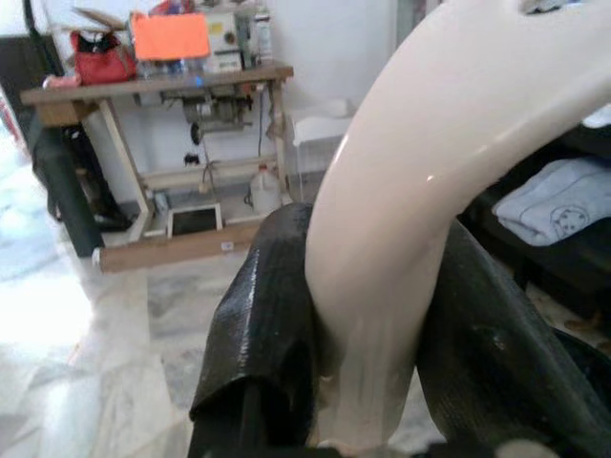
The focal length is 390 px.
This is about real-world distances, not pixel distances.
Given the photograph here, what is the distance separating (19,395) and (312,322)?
1322mm

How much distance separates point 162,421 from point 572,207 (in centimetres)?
101.3

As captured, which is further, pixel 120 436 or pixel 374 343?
pixel 120 436

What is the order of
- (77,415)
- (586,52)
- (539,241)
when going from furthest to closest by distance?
(77,415) > (539,241) > (586,52)

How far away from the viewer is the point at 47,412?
3.236 feet

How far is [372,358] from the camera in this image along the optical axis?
66 mm

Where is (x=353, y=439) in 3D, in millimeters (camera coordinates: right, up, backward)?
(11, -48, -85)

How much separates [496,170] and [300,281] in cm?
3.7

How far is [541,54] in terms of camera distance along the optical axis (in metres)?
0.058

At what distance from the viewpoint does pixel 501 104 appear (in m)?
0.060

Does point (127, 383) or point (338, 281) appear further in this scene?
point (127, 383)

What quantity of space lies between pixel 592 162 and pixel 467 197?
0.901 m

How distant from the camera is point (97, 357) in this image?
113.6 cm

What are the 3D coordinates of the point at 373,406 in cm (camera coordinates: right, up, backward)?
(1.4, -3.7, -7.7)

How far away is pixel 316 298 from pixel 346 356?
1.3 centimetres

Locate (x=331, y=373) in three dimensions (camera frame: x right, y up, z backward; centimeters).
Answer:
(0.5, -2.8, -7.1)

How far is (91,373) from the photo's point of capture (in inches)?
42.69

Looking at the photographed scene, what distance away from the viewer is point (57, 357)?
114.9cm

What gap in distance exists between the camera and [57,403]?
3.304 ft

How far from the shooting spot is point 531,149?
0.062 meters

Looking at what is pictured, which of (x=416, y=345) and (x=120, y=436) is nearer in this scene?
(x=416, y=345)

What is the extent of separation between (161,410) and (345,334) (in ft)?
3.520

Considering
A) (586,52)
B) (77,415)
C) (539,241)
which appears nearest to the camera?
(586,52)
